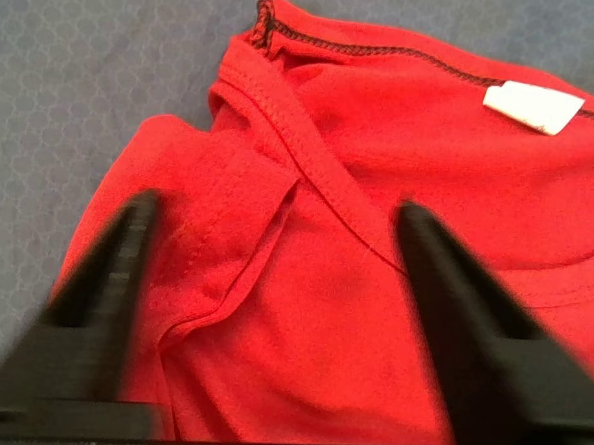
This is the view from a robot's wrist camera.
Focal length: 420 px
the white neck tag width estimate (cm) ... 1.5
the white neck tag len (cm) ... 3.2
